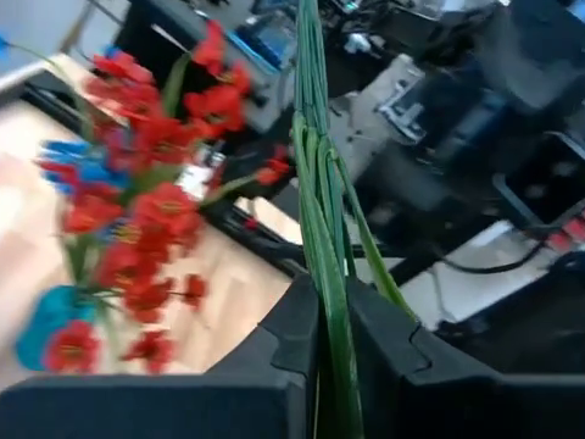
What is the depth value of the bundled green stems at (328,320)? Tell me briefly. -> 8.7 centimeters, roughly.
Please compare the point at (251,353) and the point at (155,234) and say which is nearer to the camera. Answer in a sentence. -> It looks like the point at (251,353) is nearer.
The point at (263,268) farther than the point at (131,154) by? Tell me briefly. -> About 51.2 centimeters.
